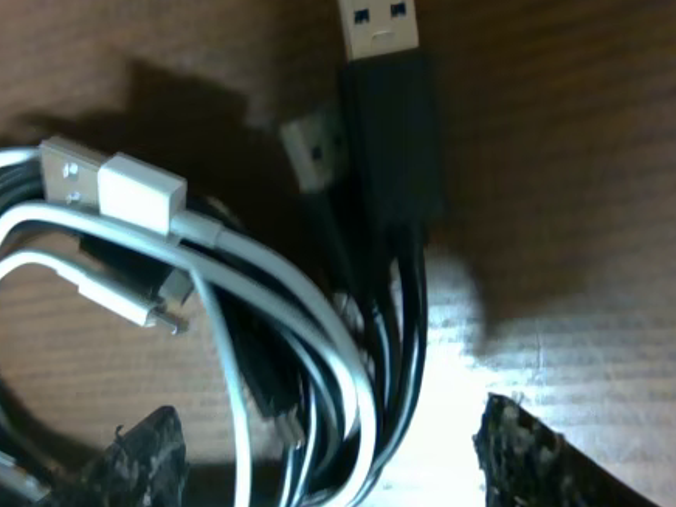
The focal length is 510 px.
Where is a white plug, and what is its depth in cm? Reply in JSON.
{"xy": [131, 186], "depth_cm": 9.1}
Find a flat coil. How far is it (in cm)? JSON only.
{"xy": [140, 307], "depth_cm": 10.4}
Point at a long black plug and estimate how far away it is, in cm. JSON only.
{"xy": [386, 89], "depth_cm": 8.0}
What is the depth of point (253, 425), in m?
0.13
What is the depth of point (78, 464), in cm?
14.8
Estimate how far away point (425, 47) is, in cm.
9.0
